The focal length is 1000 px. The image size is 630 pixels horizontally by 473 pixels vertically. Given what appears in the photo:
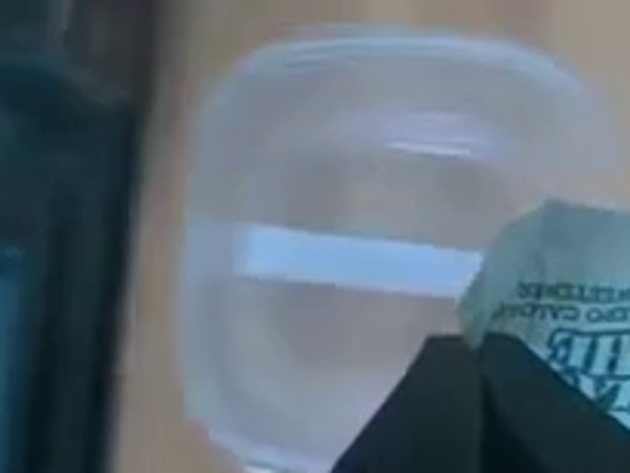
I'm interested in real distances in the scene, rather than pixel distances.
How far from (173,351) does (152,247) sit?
2.5 centimetres

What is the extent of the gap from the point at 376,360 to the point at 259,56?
77 mm

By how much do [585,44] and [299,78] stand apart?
69 mm

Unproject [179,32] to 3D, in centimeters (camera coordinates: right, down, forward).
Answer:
(-3.2, -4.9, 23.9)

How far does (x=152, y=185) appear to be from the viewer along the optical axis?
0.771ft

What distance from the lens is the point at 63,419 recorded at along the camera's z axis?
225 millimetres

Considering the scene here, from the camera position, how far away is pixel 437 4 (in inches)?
9.35

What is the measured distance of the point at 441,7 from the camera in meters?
0.237

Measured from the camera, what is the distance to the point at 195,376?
0.748 feet

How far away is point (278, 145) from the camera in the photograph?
23.4cm

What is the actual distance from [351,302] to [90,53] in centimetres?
7.8

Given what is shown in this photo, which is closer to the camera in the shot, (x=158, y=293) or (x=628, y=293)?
(x=628, y=293)

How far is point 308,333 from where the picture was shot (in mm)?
225

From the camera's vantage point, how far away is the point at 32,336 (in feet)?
0.739

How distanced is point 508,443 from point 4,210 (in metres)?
0.172

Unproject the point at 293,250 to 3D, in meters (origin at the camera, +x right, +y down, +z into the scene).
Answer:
(-0.005, 0.003, 0.228)

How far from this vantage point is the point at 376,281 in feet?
0.738

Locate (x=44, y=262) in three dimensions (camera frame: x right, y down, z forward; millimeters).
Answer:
(-60, 6, 225)

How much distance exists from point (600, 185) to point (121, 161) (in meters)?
0.112

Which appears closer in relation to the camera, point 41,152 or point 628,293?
point 628,293

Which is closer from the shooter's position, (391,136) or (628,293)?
(628,293)
